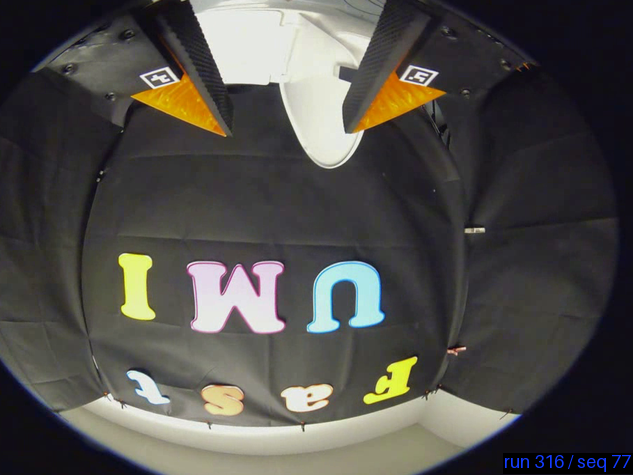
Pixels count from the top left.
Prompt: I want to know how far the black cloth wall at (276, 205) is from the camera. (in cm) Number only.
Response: 83.2

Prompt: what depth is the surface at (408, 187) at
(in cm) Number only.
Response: 95.7

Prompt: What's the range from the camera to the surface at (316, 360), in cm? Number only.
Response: 84.9

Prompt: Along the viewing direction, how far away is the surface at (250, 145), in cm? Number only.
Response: 81.7

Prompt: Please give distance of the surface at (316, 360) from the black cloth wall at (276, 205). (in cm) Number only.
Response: 76.2

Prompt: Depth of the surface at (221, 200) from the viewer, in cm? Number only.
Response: 78.3

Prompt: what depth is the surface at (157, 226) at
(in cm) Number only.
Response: 71.8

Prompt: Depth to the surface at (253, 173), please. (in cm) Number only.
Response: 81.5

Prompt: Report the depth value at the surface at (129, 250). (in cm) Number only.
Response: 68.4

